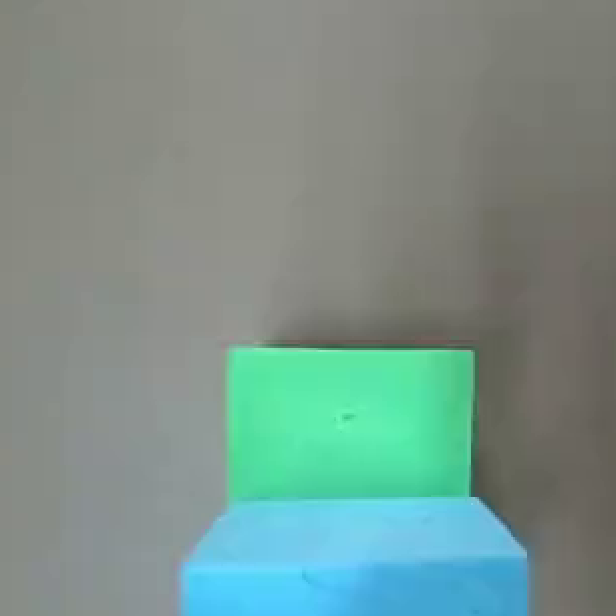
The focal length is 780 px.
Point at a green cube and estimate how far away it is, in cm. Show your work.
Location: (345, 421)
Edge pixels: (228, 424), (472, 424)
Span in the image = 472 − 228 = 244 px
Real span ≈ 6.1 cm
Distance = focal length × real span / span in the image = 780 × 6.1 / 244 = 19.5 cm
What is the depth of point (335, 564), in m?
0.133
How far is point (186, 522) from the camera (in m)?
0.252
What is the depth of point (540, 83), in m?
0.247
